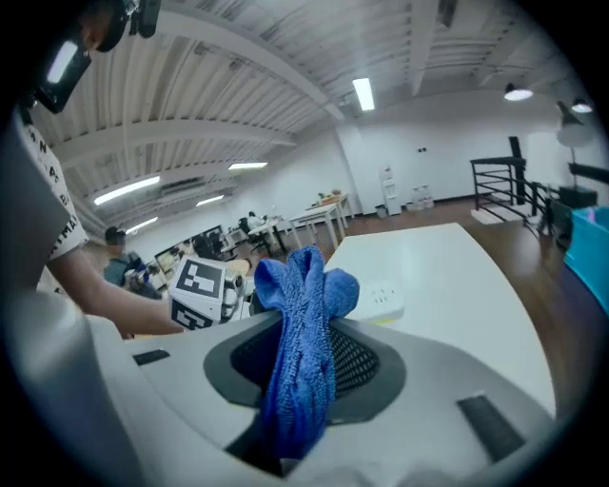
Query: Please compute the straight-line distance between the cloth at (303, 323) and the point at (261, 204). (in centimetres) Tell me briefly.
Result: ~573 centimetres
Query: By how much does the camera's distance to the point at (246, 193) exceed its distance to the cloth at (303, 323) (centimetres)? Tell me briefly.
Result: The point at (246, 193) is 533 centimetres farther back.
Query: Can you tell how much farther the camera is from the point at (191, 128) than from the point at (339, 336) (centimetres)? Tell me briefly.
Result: 150 centimetres.
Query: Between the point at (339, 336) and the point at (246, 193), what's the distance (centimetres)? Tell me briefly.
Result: roughly 619 centimetres
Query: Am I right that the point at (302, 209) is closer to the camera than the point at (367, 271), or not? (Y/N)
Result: N.
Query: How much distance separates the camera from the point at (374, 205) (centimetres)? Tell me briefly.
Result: Estimated at 352 centimetres.
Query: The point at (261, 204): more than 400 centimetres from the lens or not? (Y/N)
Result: Y.
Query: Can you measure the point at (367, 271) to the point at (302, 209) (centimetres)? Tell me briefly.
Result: Roughly 440 centimetres in a straight line.
